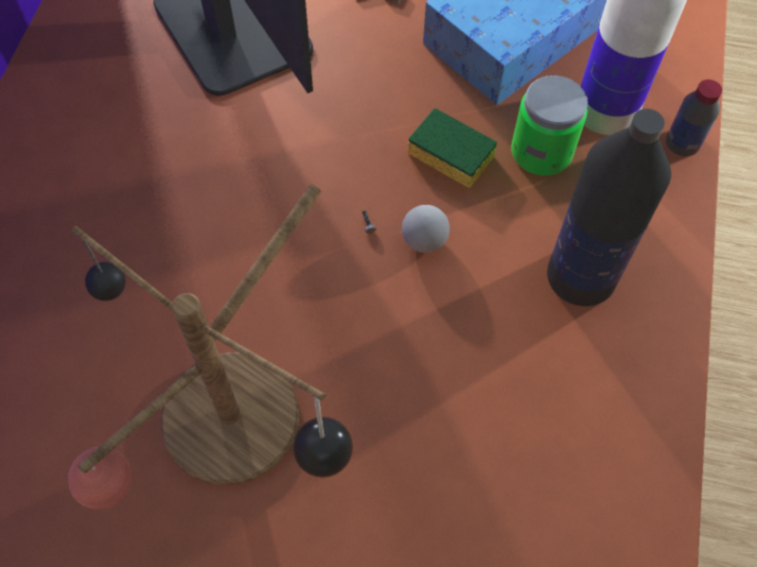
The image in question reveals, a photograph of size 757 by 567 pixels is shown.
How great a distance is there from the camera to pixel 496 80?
123.4 cm

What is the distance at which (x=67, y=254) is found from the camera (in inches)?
45.47

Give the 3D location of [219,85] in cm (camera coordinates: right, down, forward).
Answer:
(-22.2, -27.6, 127.1)

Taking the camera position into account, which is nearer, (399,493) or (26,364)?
(399,493)

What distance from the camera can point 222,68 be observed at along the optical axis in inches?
50.60

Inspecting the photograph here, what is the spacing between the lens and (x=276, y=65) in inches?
50.72

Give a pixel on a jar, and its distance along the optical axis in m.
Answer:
[549,125], 1.123 m

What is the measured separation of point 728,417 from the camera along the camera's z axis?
183.2 centimetres

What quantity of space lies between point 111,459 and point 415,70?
0.722 meters

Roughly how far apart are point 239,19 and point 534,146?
48.0 cm

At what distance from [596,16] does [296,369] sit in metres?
0.667

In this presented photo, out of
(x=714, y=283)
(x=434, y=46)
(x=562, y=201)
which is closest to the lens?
(x=562, y=201)

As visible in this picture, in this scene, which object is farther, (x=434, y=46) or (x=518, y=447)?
(x=434, y=46)

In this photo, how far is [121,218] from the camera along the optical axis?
46.47 inches

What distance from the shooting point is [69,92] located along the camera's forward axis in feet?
4.186

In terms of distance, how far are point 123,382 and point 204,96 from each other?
1.411 feet

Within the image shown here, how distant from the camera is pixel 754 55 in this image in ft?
7.459

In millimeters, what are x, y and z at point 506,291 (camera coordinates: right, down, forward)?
(159, 10, 1136)
